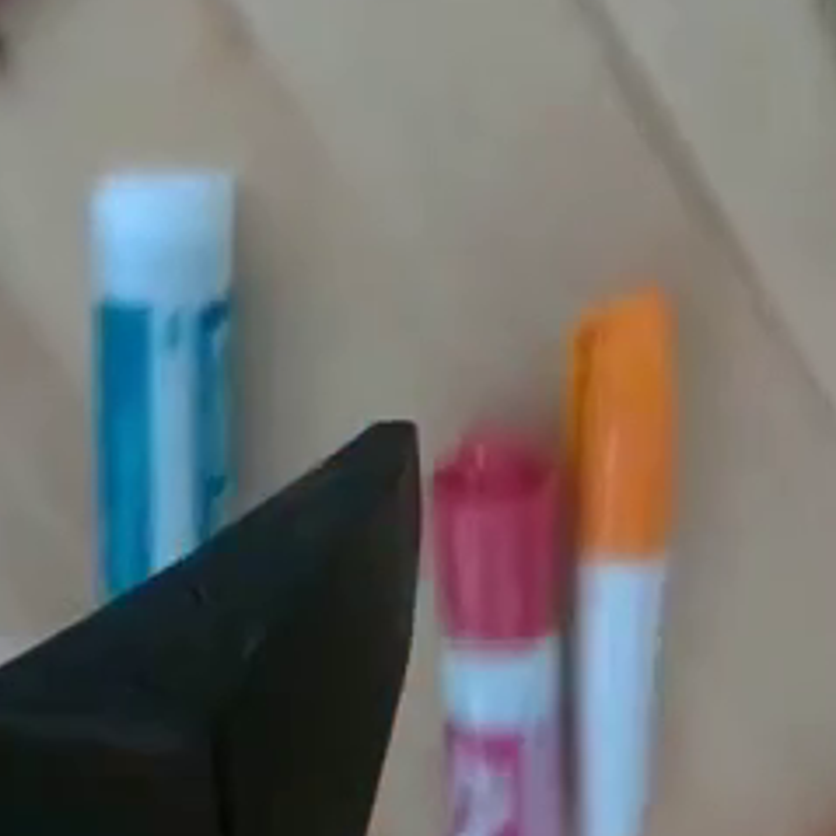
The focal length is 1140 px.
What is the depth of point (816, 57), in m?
0.151
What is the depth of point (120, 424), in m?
0.152
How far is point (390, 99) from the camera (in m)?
0.157
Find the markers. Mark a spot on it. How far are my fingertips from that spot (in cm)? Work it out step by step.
Where the fingertips would meet: at (660, 458), depth ~ 10.9 cm
Markers: at (617, 501), depth ~ 15.3 cm
Ahead = object depth - fingertip depth = 15.3 - 10.9 = 4.4 cm
Right of the fingertips ~ -0.2 cm
Down from the fingertips ~ 1.3 cm
Straight-line distance = sqrt(ahead**2 + right**2 + down**2) = sqrt(4.4**2 + (-0.2)**2 + 1.3**2) = 4.6 cm
